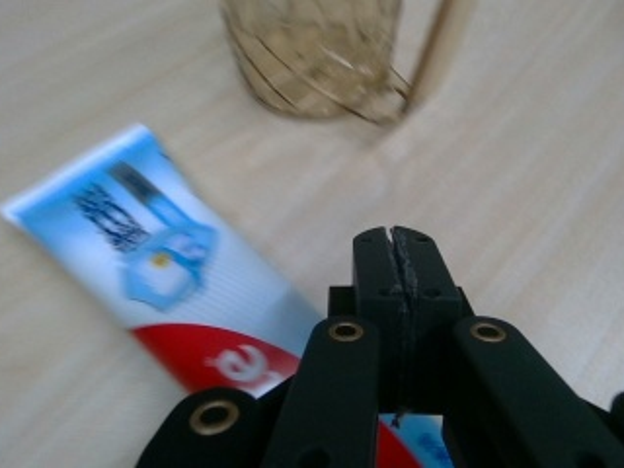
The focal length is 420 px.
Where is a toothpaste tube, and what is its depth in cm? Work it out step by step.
Location: (219, 316)
Edges: (117, 318), (219, 216)
Apparent size = √((219 - 117)² + (318 - 216)²) = 144 px
True size ≈ 5.0 cm
Distance = focal length · true size / apparent size = 420 · 5.0 / 144 = 14.6 cm
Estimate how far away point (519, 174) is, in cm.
18.1
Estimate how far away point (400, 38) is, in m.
0.217
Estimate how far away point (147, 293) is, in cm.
14.6
